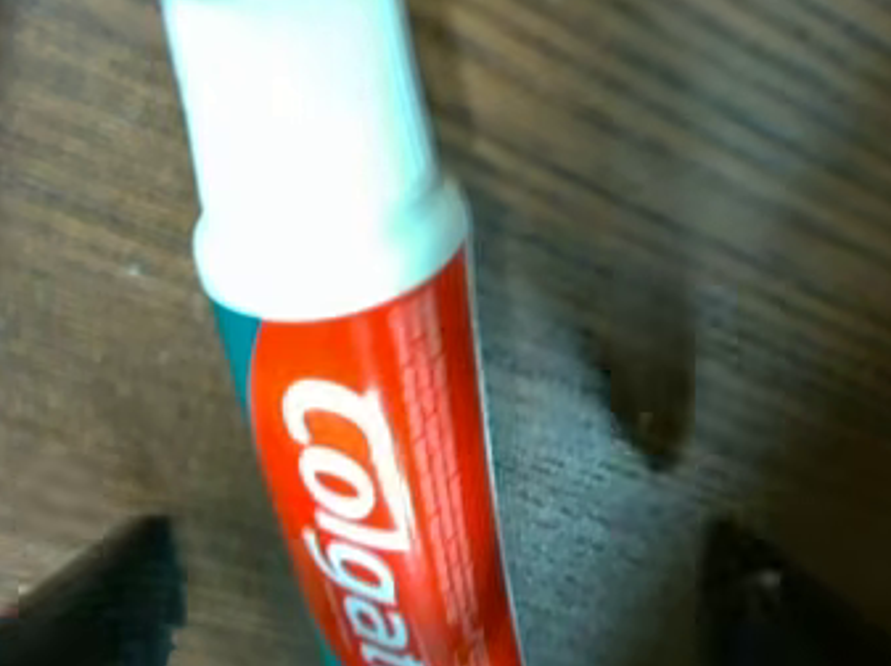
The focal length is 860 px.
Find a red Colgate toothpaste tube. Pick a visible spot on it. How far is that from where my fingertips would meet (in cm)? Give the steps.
Where the fingertips would meet: at (433, 560), depth ≈ 9.5 cm
Red Colgate toothpaste tube: at (331, 236), depth ≈ 6.1 cm
Forward = object depth - fingertip depth = 6.1 - 9.5 = -3.4 cm
Right of the fingertips ≈ -0.7 cm
Down from the fingertips ≈ -3.5 cm
Total distance = √(forward² + right² + down²) = √((-3.4)² + (-0.7)² + (-3.5)²) = 4.9 cm
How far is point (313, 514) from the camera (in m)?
0.07
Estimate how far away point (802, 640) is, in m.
0.07
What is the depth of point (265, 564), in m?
0.11
